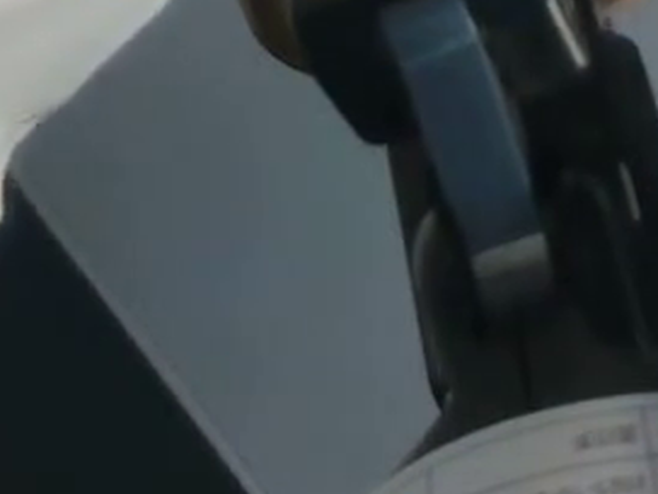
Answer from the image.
The spot at pixel <303, 197> appears at a camera distance of 1.56m.
The spot at pixel <301, 349> appears at a camera distance of 1.61m.
The spot at pixel <272, 81> appears at a camera distance of 1.53m.
The spot at pixel <366, 354> appears at a camera distance of 1.58m.
The spot at pixel <160, 78> appears at a camera distance of 1.60m.
